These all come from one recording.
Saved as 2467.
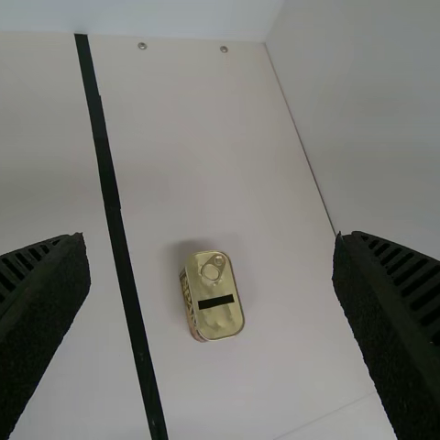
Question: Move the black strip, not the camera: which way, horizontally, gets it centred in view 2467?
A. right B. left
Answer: A.

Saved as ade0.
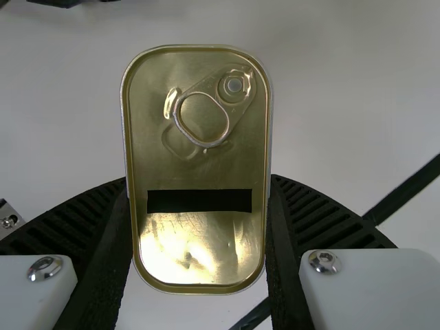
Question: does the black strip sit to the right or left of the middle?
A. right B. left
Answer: A.

